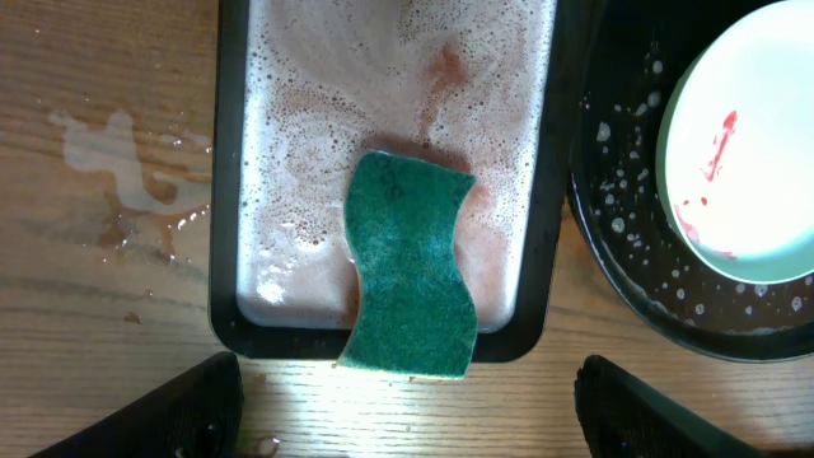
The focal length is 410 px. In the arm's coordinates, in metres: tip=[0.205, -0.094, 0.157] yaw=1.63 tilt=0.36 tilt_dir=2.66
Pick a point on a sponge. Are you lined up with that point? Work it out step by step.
Sponge: at (410, 261)
Spot straight below the gripper: (361, 254)
Offset right in the image ≈ 0.027 m
Offset up in the image ≈ -0.005 m
Image right, in the arm's axes = (cos(yaw), sin(yaw)) = (cos(1.63), sin(1.63)) = (-0.059, 0.998)
Image up, in the arm's axes = (-sin(yaw), cos(yaw)) = (-0.998, -0.059)
Move = offset right × image right + offset up × image up = 0.027 × (-0.059, 0.998) + (-0.005) × (-0.998, -0.059) = (0.003, 0.027) m
New position = tip + move = (0.205, -0.094) + (0.003, 0.027) = (0.208, -0.067) m
Distance to move = √(0.003² + 0.027²) = 0.027 m
Lined up (within 0.02 m)? 0.027 ≥ 0.02, so no
